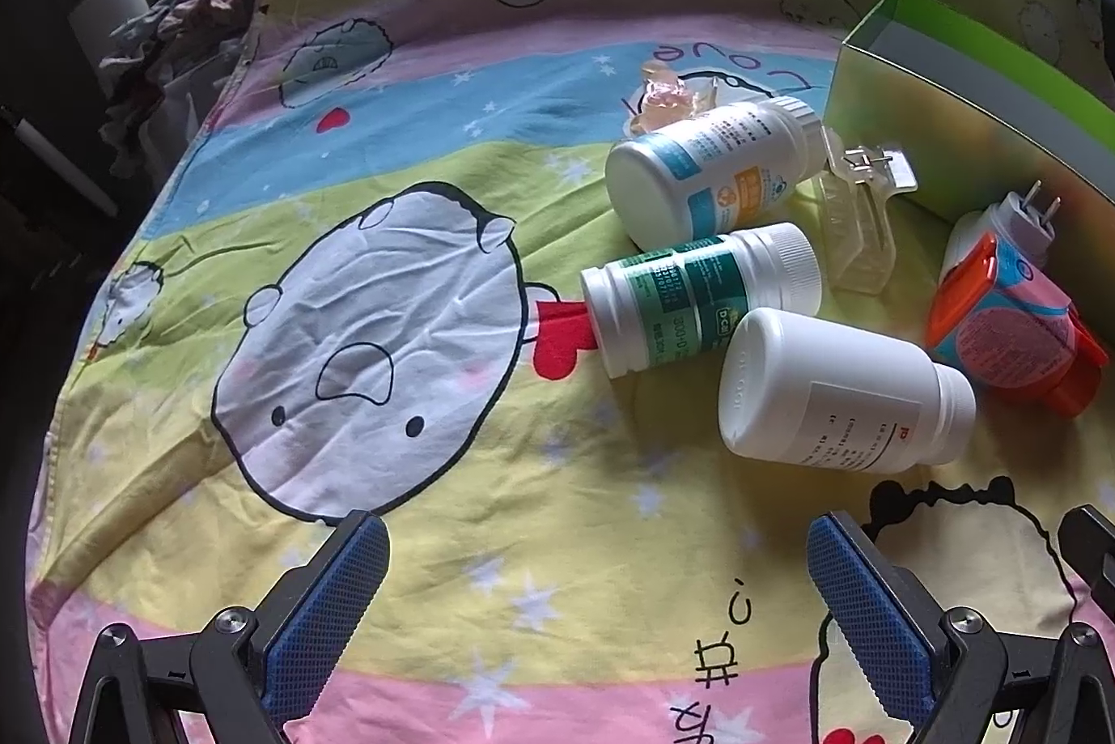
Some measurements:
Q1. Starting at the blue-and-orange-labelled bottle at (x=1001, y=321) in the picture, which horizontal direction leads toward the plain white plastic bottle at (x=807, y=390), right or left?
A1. Left

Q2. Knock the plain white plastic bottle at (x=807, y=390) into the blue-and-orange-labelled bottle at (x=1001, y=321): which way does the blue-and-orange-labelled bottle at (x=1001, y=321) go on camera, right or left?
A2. Right

